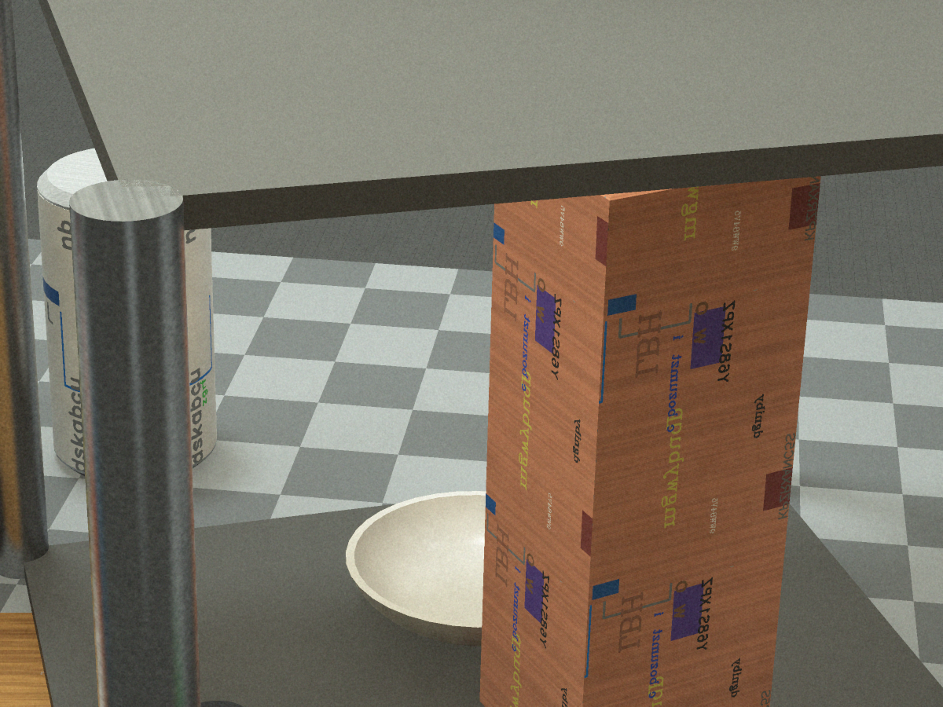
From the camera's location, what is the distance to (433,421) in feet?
3.121

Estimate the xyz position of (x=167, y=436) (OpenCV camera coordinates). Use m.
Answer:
(-0.056, 0.015, 0.418)

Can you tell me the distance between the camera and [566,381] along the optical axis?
65.5 centimetres

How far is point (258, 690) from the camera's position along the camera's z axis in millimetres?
755

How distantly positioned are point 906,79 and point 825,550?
0.395m

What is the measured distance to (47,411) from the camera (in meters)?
0.951

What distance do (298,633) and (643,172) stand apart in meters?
0.390

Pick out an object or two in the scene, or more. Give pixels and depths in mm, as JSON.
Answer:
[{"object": "box", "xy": [642, 443], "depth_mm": 654}]

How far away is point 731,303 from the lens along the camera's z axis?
64.9cm

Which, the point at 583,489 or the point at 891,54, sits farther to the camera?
the point at 583,489

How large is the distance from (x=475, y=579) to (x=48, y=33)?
3049 millimetres

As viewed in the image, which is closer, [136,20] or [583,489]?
[136,20]

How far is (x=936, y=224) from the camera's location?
10.005 ft

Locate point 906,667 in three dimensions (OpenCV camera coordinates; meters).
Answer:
(0.150, 0.108, 0.776)

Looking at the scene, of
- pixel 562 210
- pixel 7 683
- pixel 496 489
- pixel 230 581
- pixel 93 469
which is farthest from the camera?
pixel 230 581

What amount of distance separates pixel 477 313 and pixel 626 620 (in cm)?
38.7

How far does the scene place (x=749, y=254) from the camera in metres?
0.645

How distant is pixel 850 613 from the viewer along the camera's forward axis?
807mm
